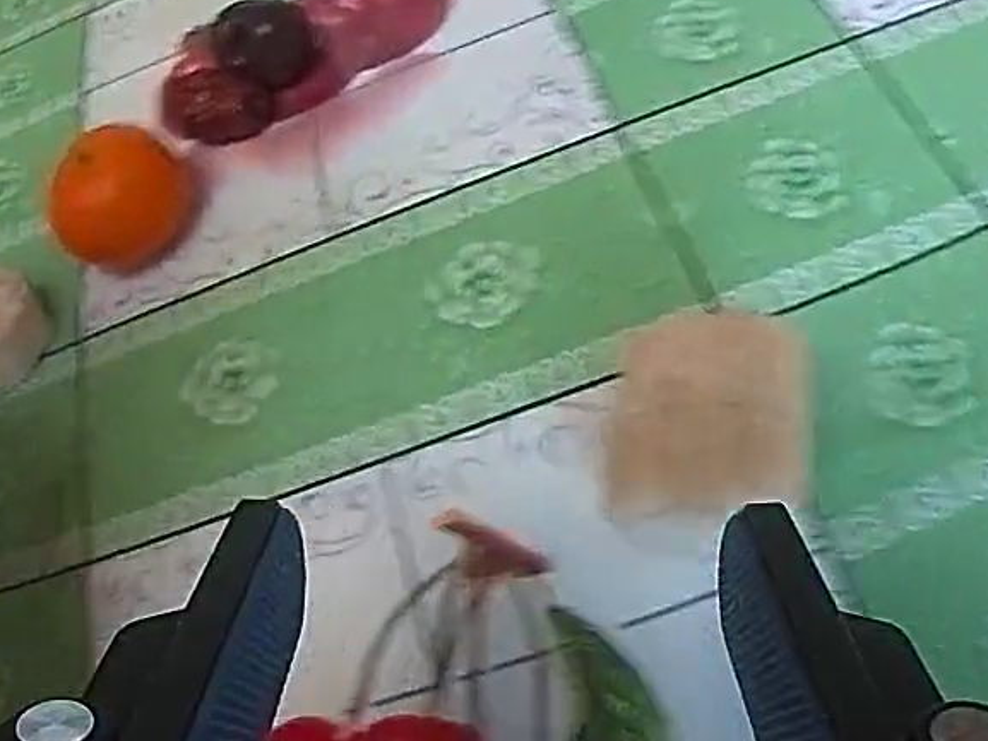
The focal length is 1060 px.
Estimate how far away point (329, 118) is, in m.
0.259
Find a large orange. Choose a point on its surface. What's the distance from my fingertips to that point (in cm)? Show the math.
Where the fingertips would meet: pixel (507, 543), depth: about 12.9 cm
Large orange: pixel (117, 194), depth: about 23.0 cm
Ahead = object depth - fingertip depth = 23.0 - 12.9 = 10.1 cm
Right of the fingertips: about -8.8 cm
Down from the fingertips: about -5.0 cm
Distance = sqrt(ahead^2 + right^2 + down^2) = sqrt(10.1^2 + (-8.8)^2 + (-5.0)^2) = 14.3 cm
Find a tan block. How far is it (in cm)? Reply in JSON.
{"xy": [711, 421], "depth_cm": 14.9}
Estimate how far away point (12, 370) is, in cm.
23.1
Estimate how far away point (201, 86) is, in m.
0.259
